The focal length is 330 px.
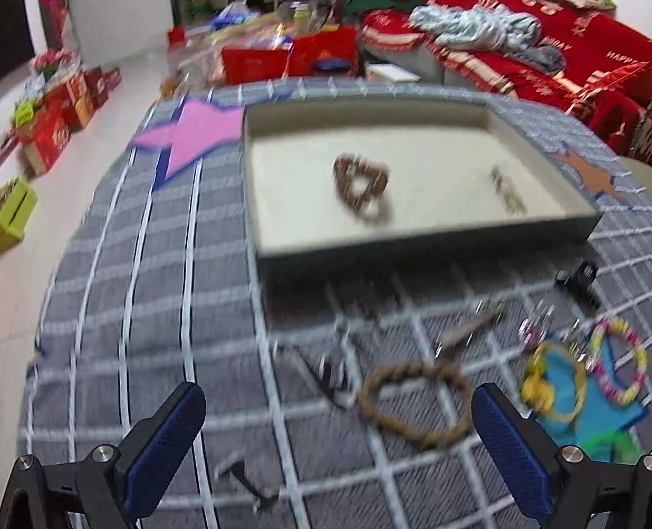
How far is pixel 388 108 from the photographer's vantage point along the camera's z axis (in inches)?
12.72

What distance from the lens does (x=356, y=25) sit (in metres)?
0.787

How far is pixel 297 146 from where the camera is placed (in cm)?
29.6

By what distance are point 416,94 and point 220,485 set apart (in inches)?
19.50

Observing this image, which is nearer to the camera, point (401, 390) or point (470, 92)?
point (401, 390)

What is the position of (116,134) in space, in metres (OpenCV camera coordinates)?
(-1.291, -0.834, 1.596)

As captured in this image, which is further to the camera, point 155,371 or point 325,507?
point 155,371

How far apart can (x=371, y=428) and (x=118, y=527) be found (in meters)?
0.125

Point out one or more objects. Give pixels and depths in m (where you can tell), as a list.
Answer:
- pink-yellow bead bracelet (617, 366)
- black clip (578, 277): 0.188 m
- small tan trinket (506, 190): 0.259 m
- brown rope bracelet (416, 406)
- brown bead bracelet (361, 187)
- red sofa (572, 58)

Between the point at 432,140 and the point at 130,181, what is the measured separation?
0.309m

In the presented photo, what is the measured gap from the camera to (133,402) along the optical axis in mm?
143

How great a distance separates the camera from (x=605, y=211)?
0.271m

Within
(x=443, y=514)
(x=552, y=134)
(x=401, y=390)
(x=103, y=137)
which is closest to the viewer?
(x=443, y=514)

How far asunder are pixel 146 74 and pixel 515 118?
11.174ft

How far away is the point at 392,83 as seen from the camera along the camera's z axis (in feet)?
1.421

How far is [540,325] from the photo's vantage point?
6.73 inches

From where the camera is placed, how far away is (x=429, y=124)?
0.339 m

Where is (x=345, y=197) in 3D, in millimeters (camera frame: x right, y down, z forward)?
(14, -49, 236)
